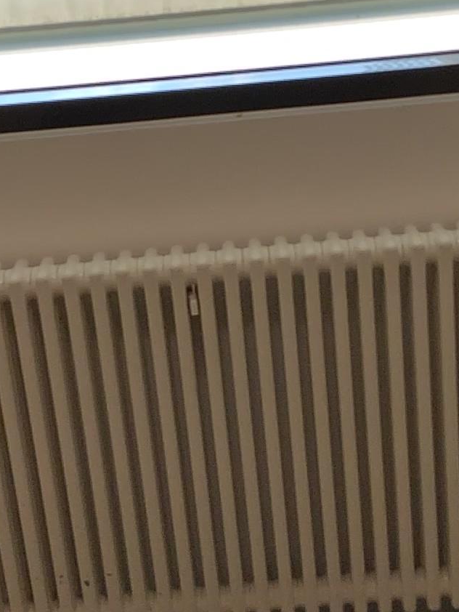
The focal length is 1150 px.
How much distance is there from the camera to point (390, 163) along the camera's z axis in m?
1.97

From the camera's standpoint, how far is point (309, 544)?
2.18 meters

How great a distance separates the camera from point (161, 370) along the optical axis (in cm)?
204

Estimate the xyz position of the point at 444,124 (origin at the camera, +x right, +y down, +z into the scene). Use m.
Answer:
(0.37, -0.31, 1.95)

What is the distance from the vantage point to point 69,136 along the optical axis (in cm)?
198

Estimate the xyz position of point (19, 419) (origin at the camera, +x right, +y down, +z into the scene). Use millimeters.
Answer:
(-374, 201, 2087)

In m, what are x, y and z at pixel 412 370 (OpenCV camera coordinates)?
(0.32, 0.11, 2.02)

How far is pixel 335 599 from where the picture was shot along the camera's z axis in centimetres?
220

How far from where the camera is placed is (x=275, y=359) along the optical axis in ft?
6.82

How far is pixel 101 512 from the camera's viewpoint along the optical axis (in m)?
2.16

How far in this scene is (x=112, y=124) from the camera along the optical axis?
78.1 inches

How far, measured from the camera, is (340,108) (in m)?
1.95
